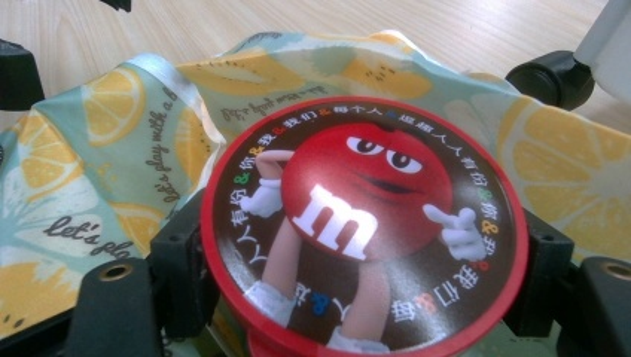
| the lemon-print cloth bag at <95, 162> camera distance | 102 millimeters |
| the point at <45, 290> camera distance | 61 millimeters |
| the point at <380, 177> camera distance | 75 millimeters |
